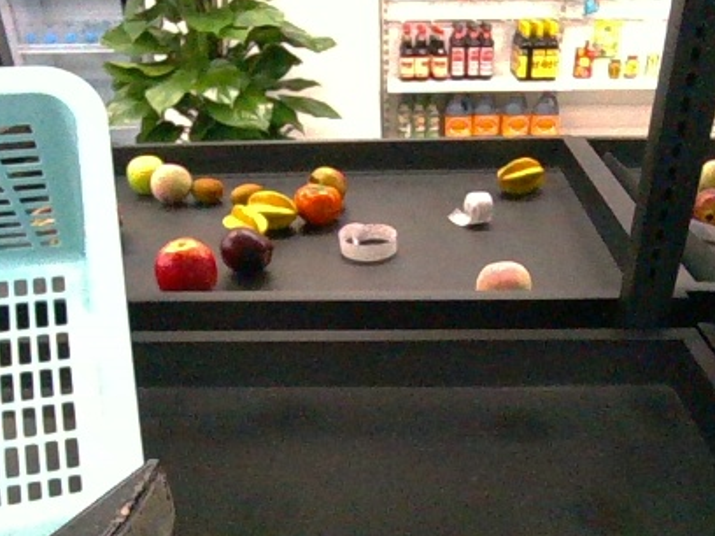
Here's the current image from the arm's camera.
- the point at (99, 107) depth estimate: 412 mm
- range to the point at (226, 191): 1529 mm
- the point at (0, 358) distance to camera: 522 mm
